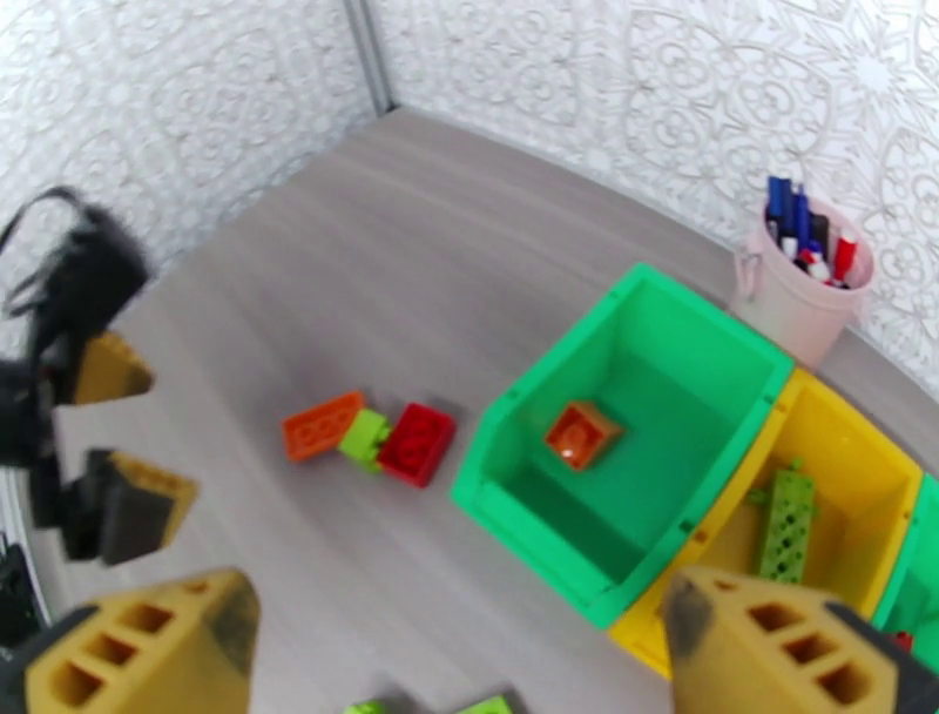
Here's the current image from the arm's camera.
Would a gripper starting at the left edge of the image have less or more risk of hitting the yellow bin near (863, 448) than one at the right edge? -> less
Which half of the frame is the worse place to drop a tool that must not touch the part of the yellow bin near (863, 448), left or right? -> right
